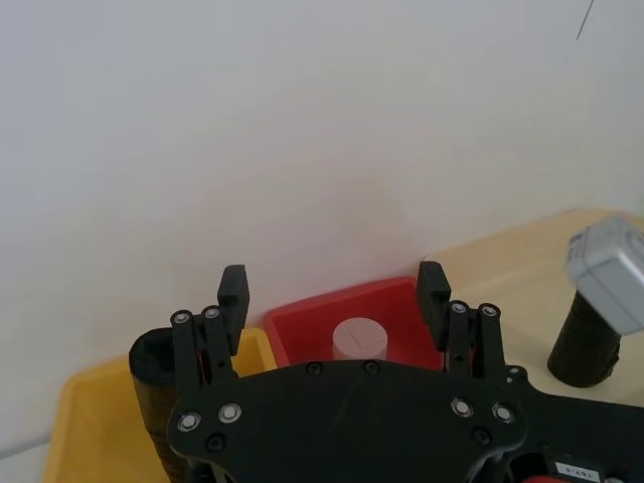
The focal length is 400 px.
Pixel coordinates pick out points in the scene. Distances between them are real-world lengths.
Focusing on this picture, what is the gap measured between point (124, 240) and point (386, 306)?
0.925 feet

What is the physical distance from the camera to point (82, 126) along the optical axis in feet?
0.918

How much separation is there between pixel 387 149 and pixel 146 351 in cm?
27.5

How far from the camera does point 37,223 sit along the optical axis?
0.299 metres

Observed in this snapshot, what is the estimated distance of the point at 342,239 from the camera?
420 millimetres

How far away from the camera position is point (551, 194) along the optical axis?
523 millimetres

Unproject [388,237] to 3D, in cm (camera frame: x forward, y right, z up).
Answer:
(44.4, 7.4, 0.9)

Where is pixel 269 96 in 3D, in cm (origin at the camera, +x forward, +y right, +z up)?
(31.9, -4.3, 12.1)

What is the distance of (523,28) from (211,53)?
29.8cm

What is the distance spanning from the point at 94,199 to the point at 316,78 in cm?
20.1

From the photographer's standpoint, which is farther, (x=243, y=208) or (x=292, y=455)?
(x=243, y=208)

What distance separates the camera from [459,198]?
45.8cm

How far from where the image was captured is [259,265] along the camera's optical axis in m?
0.394

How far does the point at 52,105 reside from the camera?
0.268 meters

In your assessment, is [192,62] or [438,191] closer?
[192,62]

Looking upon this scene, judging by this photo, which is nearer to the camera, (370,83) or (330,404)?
(330,404)

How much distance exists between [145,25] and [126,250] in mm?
174

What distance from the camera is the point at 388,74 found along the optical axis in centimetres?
35.0

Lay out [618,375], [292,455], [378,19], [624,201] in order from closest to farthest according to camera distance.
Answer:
[292,455] → [378,19] → [618,375] → [624,201]

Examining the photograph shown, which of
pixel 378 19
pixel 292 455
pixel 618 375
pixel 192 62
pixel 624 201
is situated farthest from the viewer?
pixel 624 201

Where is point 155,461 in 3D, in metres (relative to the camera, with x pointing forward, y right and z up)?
(0.358, -0.152, -0.197)

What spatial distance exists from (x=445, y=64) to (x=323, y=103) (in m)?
0.125

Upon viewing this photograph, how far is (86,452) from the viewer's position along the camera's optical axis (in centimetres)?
33.6
